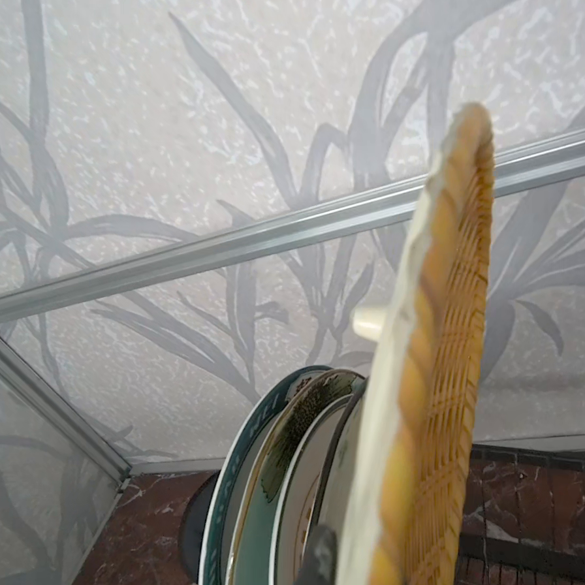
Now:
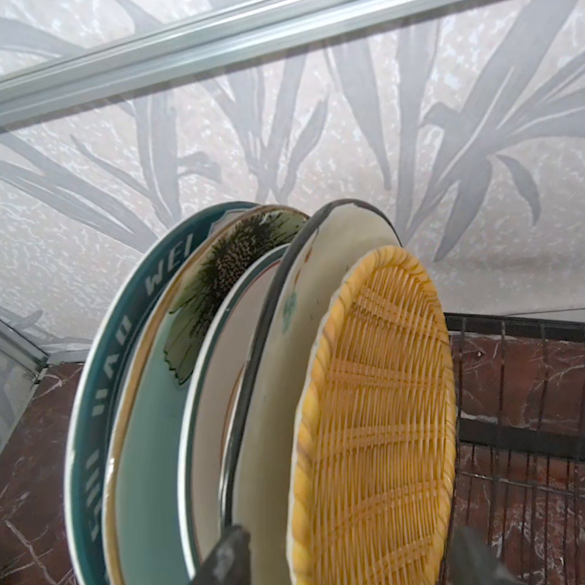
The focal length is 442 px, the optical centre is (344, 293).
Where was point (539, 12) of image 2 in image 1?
[535, 201]
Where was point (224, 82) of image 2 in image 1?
[294, 253]
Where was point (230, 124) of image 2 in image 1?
[298, 281]
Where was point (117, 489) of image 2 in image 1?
[234, 576]
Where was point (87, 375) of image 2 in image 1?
[216, 497]
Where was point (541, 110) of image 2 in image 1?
[549, 266]
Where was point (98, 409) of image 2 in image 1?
[222, 521]
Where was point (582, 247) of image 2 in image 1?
out of view
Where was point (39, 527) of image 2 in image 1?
out of view
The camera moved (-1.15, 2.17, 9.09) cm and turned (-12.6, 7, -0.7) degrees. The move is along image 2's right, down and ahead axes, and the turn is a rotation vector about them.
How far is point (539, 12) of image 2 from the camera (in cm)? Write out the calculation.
In image 1: (535, 201)
Lens distortion: small, but non-square pixels can throw off triangulation
Depth by eye ≈ 33.6 cm
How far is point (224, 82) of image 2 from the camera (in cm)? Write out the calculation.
In image 1: (294, 253)
Lens distortion: small, but non-square pixels can throw off triangulation
Depth by eye ≈ 40.4 cm
